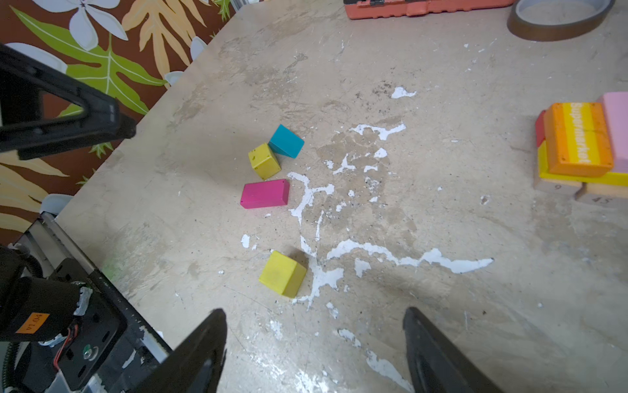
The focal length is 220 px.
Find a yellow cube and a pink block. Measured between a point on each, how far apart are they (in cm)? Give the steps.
Yellow cube: at (282, 276), depth ≈ 20.3 cm
Pink block: at (265, 194), depth ≈ 27.5 cm
Difference in the image plane ≈ 7.7 cm
Depth difference = 27.5 − 20.3 = 7.2 cm
Total distance = √(difference in the image plane² + depth difference²) = √(7.7² + 7.2²) = 10.5 cm
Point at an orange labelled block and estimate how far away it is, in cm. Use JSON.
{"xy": [574, 142], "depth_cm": 16.5}
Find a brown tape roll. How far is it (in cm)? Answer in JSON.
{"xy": [531, 30], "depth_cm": 26.9}
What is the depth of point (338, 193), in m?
0.260
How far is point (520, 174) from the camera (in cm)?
20.7
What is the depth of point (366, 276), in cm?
20.9
